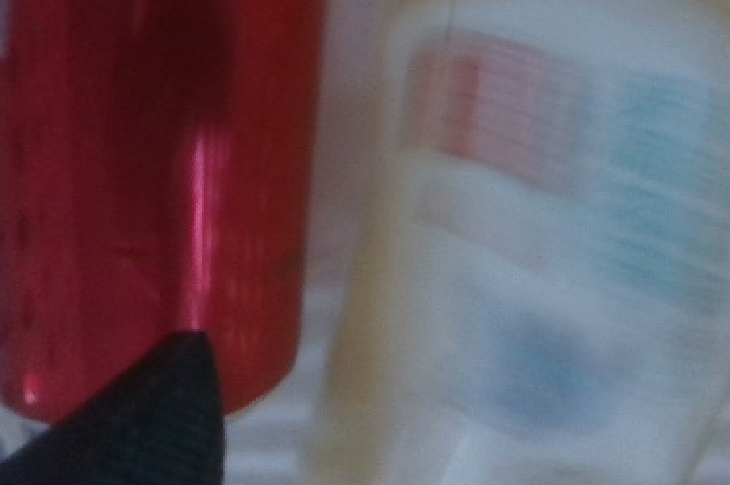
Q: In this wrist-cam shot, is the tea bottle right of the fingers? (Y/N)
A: Y
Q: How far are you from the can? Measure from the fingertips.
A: 0.085 m
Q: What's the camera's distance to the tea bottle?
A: 0.182 m
